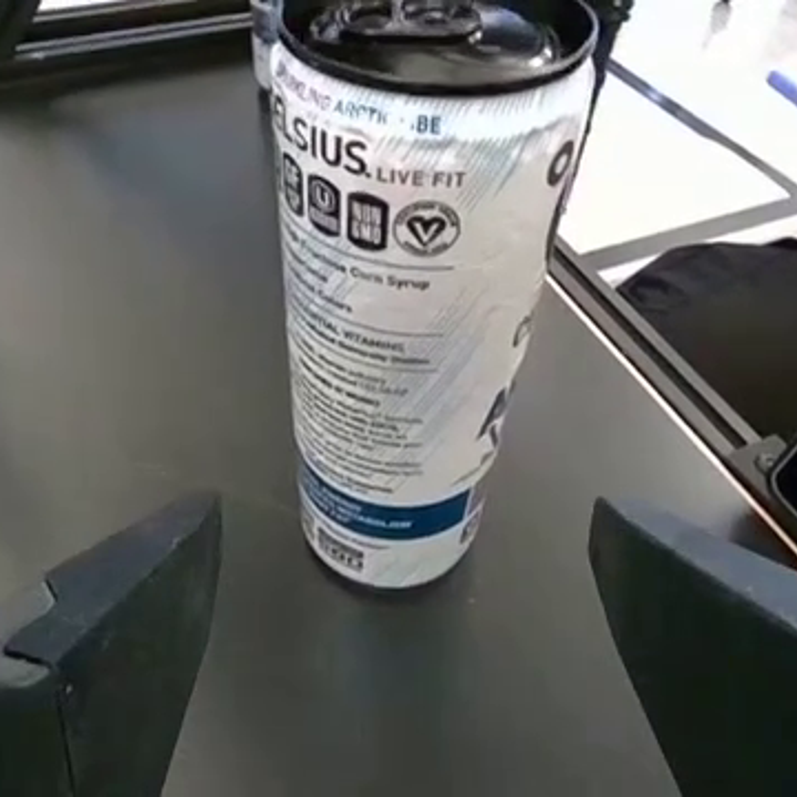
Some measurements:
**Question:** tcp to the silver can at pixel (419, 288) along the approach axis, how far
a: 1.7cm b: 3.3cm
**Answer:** b

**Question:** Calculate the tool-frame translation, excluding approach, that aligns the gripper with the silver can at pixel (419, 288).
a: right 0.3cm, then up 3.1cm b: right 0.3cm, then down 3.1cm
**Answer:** a

